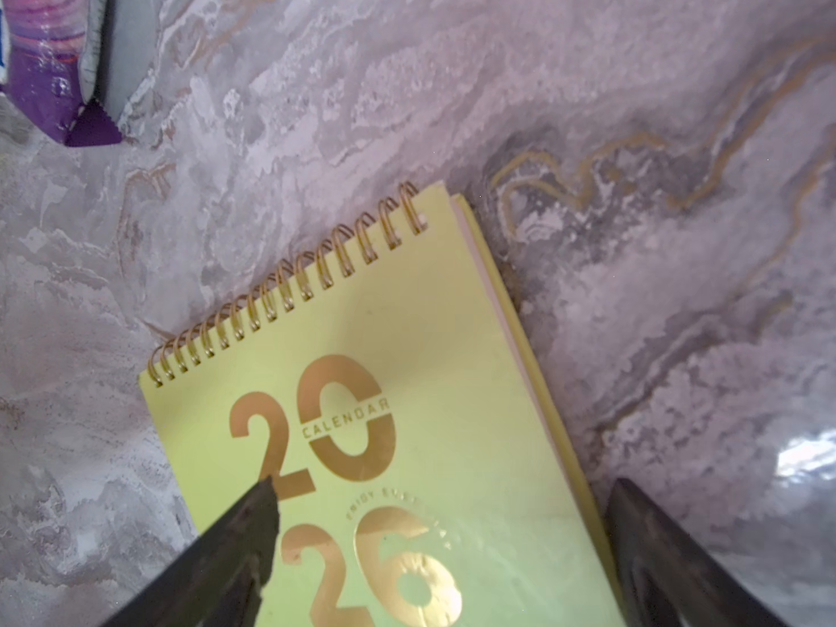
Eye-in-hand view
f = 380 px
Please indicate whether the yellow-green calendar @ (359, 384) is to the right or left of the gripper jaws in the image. Left.
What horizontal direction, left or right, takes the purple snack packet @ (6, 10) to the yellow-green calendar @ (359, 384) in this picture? Right.
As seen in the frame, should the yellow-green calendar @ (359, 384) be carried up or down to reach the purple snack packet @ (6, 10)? Up.
